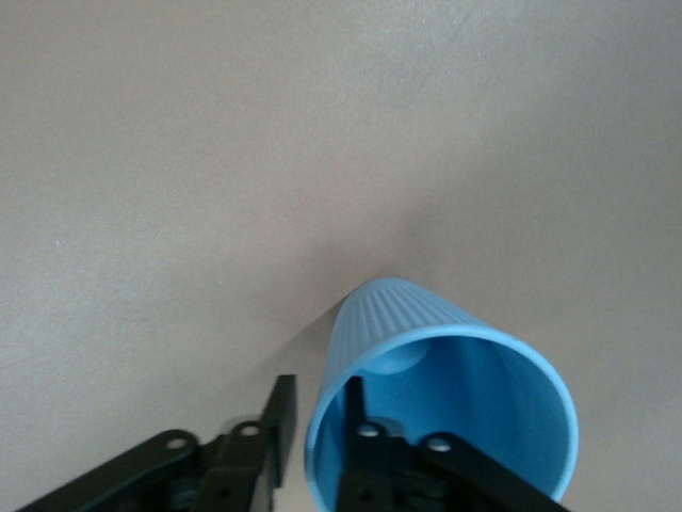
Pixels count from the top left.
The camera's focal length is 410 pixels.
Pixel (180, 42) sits 0.19 metres from the camera.
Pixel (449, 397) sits 0.19 metres from the camera.
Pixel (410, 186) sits 0.21 metres from the camera.
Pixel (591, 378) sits 0.23 metres from the camera.
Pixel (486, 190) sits 0.21 metres from the camera.
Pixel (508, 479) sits 0.10 metres from the camera.
